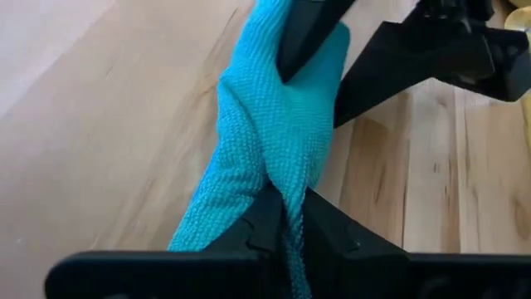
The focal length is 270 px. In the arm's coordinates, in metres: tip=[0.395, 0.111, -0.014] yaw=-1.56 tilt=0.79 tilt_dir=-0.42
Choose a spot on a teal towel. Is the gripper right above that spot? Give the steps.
Teal towel: pixel (274, 141)
Spot straight below the gripper: (283, 202)
Offset right in the picture ≈ -0.010 m
Offset up in the picture ≈ 0.021 m
Picture right, in the arm's axes = (cos(yaw), sin(yaw)) = (cos(-1.56), sin(-1.56)) = (0.011, -1.000)
Picture up, in the arm's axes = (-sin(yaw), cos(yaw)) = (1.000, 0.011)
Move = offset right · picture right + offset up · picture up = -0.010 · (0.011, -1.000) + 0.021 · (1.000, 0.011) = (0.021, 0.010) m
New position = tip + move = (0.395, 0.111) + (0.021, 0.010) = (0.416, 0.121) m
Length of the move = √(0.021² + 0.010²) = 0.023 m
Lined up (within 0.02 m)? 0.023 ≥ 0.02, so no
